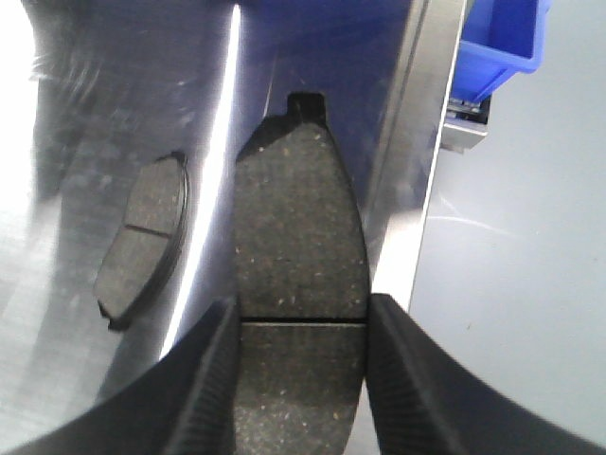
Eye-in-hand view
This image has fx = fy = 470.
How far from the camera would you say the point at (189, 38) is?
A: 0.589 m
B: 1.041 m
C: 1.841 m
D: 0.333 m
D
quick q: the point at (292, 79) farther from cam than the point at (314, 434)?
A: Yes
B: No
A
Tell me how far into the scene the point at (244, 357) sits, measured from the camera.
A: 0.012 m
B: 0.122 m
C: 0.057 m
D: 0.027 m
B
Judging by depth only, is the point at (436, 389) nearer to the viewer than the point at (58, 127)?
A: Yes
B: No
A
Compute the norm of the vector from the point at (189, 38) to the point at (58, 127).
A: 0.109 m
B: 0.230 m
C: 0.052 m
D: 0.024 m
A
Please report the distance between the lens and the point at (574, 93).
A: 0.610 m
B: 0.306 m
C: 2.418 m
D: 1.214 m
D
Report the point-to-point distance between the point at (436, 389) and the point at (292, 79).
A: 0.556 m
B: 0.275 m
B
